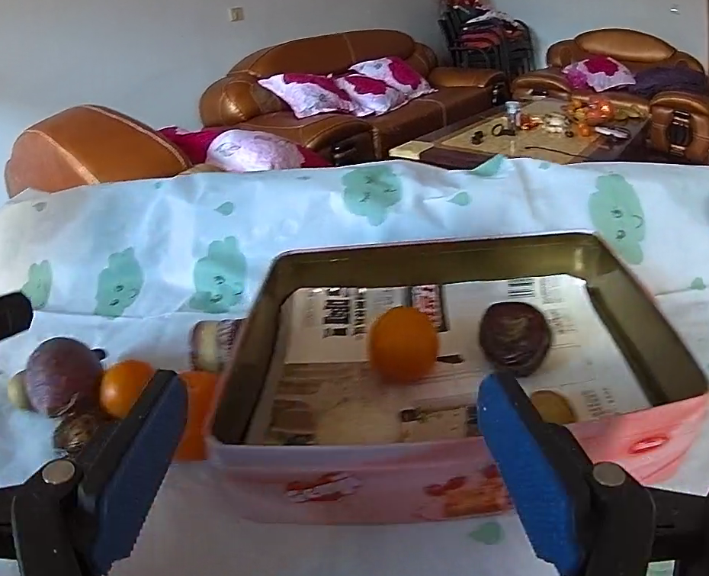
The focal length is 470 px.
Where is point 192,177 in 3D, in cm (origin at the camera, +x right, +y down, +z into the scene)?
(-13.6, -9.2, 37.0)

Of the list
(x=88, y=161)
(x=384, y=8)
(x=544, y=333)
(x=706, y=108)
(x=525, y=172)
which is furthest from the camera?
(x=384, y=8)

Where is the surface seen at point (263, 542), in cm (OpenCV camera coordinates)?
(-3.5, 10.3, 16.7)

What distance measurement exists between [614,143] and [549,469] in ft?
6.200

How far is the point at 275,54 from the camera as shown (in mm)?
2564

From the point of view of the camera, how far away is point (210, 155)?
54.06 inches

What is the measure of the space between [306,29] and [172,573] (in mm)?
3361

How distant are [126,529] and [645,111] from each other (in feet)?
10.753

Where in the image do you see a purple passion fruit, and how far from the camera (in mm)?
(61, 366), 210 mm

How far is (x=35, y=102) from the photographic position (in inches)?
70.32

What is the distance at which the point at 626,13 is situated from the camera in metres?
3.001

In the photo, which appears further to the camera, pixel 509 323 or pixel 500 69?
pixel 500 69

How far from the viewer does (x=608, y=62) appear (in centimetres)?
282.9

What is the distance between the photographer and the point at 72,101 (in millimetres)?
1936

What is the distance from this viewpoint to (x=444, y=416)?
215 millimetres

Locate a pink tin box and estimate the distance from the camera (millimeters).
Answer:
[462, 483], 155 millimeters

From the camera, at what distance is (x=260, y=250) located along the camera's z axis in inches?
12.84

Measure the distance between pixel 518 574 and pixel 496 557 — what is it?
0.012 metres

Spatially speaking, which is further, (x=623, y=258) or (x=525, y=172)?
(x=525, y=172)

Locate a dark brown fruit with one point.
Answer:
(513, 336)
